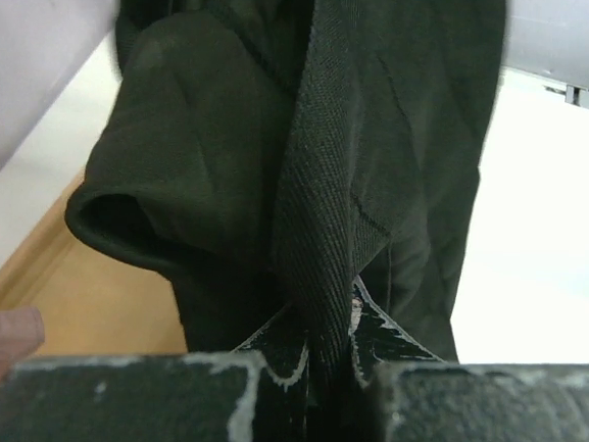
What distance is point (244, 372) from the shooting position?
1.36 inches

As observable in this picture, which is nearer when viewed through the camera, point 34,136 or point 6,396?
point 6,396

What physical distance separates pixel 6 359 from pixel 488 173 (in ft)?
1.618

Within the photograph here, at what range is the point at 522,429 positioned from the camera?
29 millimetres

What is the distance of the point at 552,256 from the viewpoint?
474 mm

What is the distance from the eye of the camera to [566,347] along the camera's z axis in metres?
0.434

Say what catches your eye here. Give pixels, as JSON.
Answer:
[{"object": "skirt", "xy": [357, 125]}]

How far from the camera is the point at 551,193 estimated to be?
50.6 centimetres

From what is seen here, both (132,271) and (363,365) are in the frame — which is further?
(132,271)

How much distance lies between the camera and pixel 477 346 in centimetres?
43.9

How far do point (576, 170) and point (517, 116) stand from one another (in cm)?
10.2

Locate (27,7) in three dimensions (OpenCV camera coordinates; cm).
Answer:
(-30.2, -24.3, 52.7)

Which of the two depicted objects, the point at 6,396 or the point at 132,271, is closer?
the point at 6,396

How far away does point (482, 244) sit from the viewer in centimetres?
48.4

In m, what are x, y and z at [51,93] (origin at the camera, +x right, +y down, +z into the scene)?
(-0.308, -0.163, 0.592)

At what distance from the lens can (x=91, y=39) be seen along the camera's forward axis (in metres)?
0.627

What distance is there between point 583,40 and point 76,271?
699 millimetres
